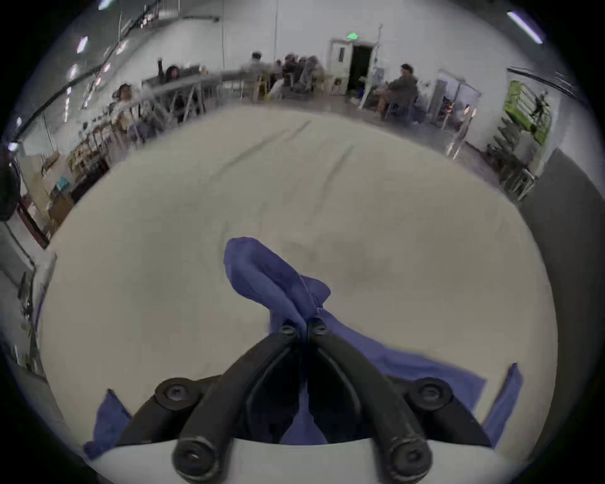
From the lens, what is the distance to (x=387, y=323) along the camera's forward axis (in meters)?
0.195

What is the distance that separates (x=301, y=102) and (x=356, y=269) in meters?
4.304

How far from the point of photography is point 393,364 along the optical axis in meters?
0.119

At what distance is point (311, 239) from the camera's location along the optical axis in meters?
0.263

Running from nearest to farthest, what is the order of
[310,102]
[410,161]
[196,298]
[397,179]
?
1. [196,298]
2. [397,179]
3. [410,161]
4. [310,102]

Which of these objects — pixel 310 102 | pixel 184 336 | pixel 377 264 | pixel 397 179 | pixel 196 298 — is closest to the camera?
pixel 184 336

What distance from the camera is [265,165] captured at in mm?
378

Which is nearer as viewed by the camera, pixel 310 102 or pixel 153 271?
pixel 153 271

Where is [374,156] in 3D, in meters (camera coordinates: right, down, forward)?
(0.210, -0.248, 0.455)

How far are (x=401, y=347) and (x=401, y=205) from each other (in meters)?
0.272

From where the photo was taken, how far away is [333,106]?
10.400 feet

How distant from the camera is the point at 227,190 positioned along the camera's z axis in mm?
320

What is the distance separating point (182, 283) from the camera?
0.206 meters

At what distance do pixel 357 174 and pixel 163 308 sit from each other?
0.444m

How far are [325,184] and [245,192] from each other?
0.157 metres

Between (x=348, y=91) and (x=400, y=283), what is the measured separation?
6963 mm

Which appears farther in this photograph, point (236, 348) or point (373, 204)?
point (373, 204)

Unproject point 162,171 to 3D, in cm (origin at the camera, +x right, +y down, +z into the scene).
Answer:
(-38.7, -19.5, 37.2)

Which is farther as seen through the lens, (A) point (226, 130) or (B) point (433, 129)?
(B) point (433, 129)

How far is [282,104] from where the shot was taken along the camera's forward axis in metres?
3.017

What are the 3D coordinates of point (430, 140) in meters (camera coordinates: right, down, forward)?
(2.676, -2.136, 2.717)

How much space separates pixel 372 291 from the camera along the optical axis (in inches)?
8.64

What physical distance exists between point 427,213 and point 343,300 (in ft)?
0.923
